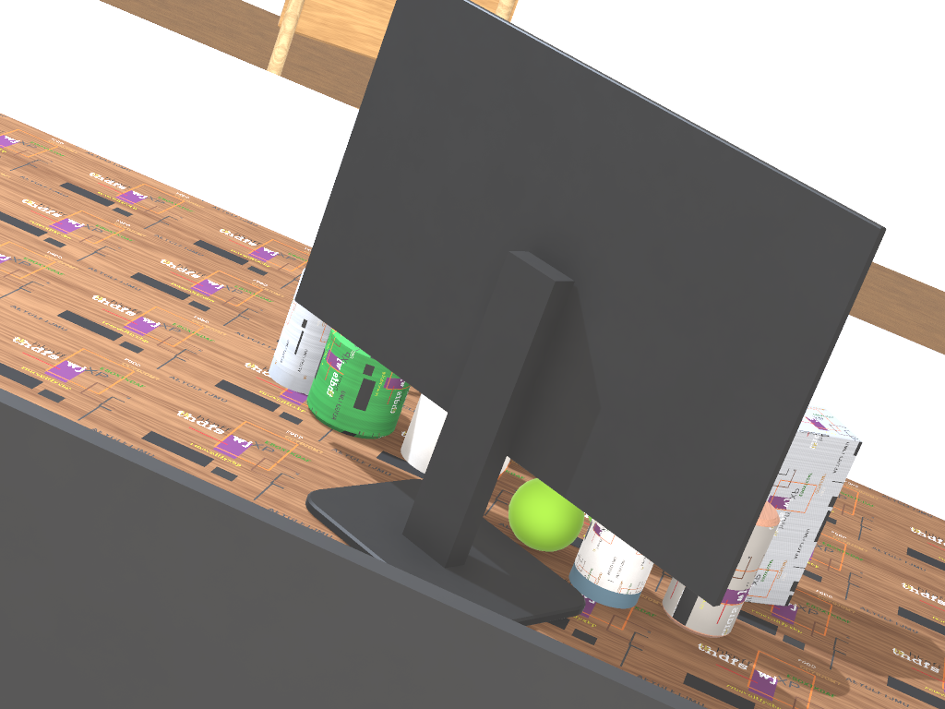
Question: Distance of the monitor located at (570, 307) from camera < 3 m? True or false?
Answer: True

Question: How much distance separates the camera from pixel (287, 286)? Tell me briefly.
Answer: Looks like 2.22 m.

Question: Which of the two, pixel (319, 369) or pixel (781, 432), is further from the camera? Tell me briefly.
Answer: Pixel (319, 369) is farther.

